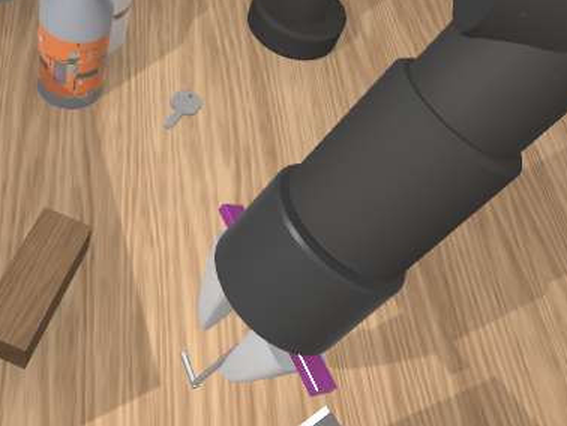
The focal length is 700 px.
nearer the camera, the bottle at pixel (74,33) or the key at pixel (183,105): bottle
estimated depth of the block at pixel (32,288) (cm): 45.0
the surface at (377,305) distance from lens (cm): 32.4
the surface at (83,155) observed depth (cm): 55.2
the surface at (377,354) distance to camera (cm): 54.2
depth of the surface at (87,261) (cm): 50.7
depth of the surface at (179,96) (cm): 61.1
